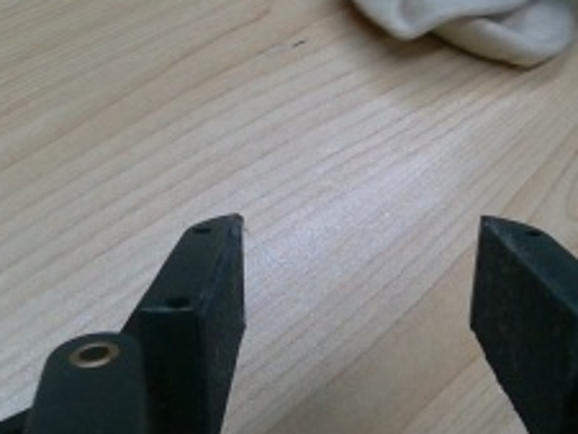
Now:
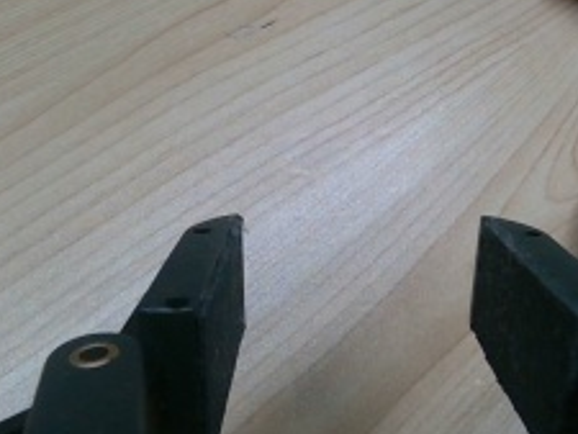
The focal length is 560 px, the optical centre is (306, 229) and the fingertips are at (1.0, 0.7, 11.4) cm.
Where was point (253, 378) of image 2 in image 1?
[286, 381]
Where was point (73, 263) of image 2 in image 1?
[113, 266]
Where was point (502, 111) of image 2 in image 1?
[523, 132]
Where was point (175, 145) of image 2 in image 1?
[211, 155]
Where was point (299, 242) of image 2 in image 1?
[330, 252]
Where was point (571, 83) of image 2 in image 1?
out of view
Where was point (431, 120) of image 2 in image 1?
[456, 139]
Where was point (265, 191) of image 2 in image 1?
[297, 202]
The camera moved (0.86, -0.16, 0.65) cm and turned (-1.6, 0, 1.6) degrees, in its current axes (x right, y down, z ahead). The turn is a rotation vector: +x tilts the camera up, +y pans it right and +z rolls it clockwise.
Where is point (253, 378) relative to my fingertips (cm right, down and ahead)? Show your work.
Match in image 1: (286, 381)
Lens distortion: small
With the camera's turn undone = (286, 381) rotated by (1.6, 0, -1.6) degrees = (290, 365)
Disparity in x = 290 - 253 = 37 px
Pixels from centre = 290 - 306 = -16 px
Depth = (focal length × move right - pixels from centre × move ahead) / disparity = (560 × 0.86 - (-16) × 0.65) / 37 = (481.6 - (-10.4)) / 37 = 492 / 37 = 13.3 cm
Right of the camera = (x - centre x) × depth / focal length = (253 - 306) × 13.3 / 560 = -1.3 cm
Down from the camera = (y - centre y) × depth / focal length = (378 - 229) × 13.3 / 560 = 3.5 cm
From the fingertips = (right, down, depth) - fingertips = (-1.3, 3.5, 13.3) - (1.0, 0.7, 11.4) = (-2.3, 2.8, 1.9) cm
Would the fingertips close on that exact spot? no
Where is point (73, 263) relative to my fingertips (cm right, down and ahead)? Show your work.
Match in image 1: (113, 266)
Lens distortion: small
With the camera's turn undone = (113, 266) rotated by (1.6, 0, -1.6) degrees = (114, 256)
Disparity in x = 114 - 73 = 41 px
Pixels from centre = 114 - 306 = -192 px
Depth = (focal length × move right - pixels from centre × move ahead) / disparity = (560 × 0.86 - (-192) × 0.65) / 41 = (481.6 - (-124.8)) / 41 = 606.4 / 41 = 14.8 cm
Right of the camera = (x - centre x) × depth / focal length = (73 - 306) × 14.8 / 560 = -6.2 cm
Down from the camera = (y - centre y) × depth / focal length = (263 - 229) × 14.8 / 560 = 0.9 cm
From the fingertips = (right, down, depth) - fingertips = (-6.2, 0.9, 14.8) - (1.0, 0.7, 11.4) = (-7.2, 0.2, 3.4) cm
Would the fingertips close on that exact spot? no
